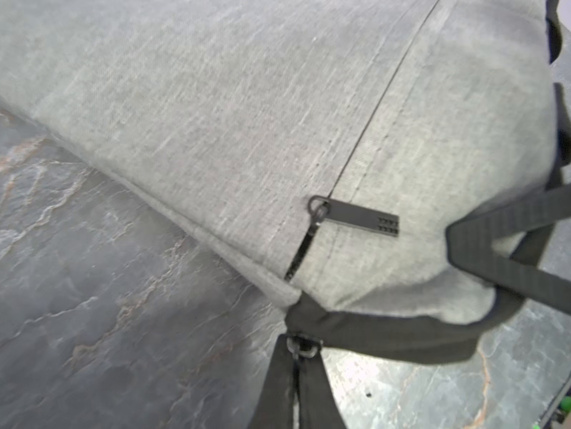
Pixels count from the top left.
1. depth of the point at [58, 408]
I'd say 111 millimetres.
2. Which is closer: the point at [158, 367], the point at [280, 370]?
Closer: the point at [280, 370]
3. Tell me how far into the scene the point at [48, 98] sits, measured from the camera.
That's 115 millimetres.
4. If I'm looking through this camera, how far away is the point at [272, 207]?
Maybe 92 millimetres.
5. How far back from the lens is the point at [453, 105]?
Looks like 109 millimetres.
6. Need depth of the point at [122, 167] from the camera.
Roughly 110 millimetres from the viewpoint.
